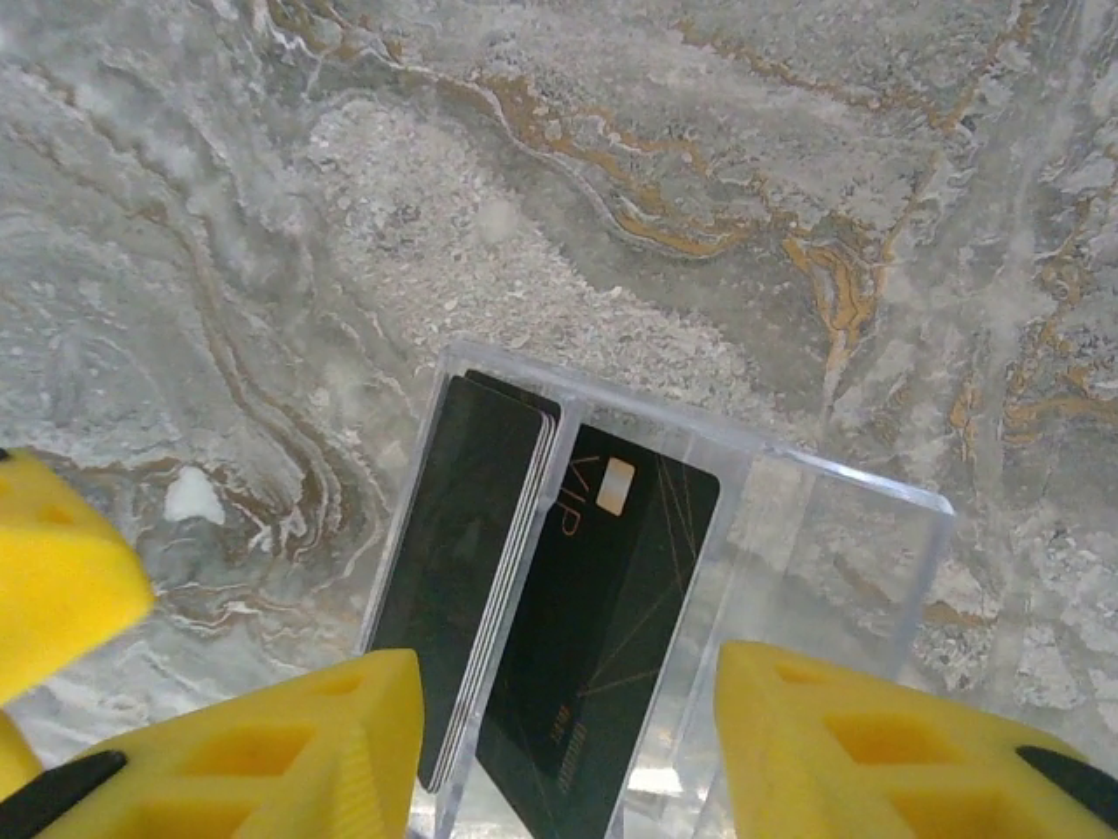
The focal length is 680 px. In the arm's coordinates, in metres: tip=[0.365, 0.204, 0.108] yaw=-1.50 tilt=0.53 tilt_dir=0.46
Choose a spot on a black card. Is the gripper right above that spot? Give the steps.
Black card: at (626, 525)
Going straight down, the gripper lands at: (615, 608)
Error right in the image ~ 0.002 m
Error up in the image ~ 0.016 m
Image right, in the arm's axes = (cos(yaw), sin(yaw)) = (cos(-1.50), sin(-1.50)) = (0.071, -0.997)
Image up, in the arm's axes = (-sin(yaw), cos(yaw)) = (0.997, 0.071)
Move = error right * image right + error up * image up = 0.002 * (0.071, -0.997) + 0.016 * (0.997, 0.071) = (0.016, -0.001) m
Target = tip + move = (0.365, 0.204) + (0.016, -0.001) = (0.381, 0.203) m
Distance to move = sqrt(0.016**2 + (-0.001)**2) = 0.016 m
Lined up (within 0.02 m)? 0.016 < 0.02, so yes
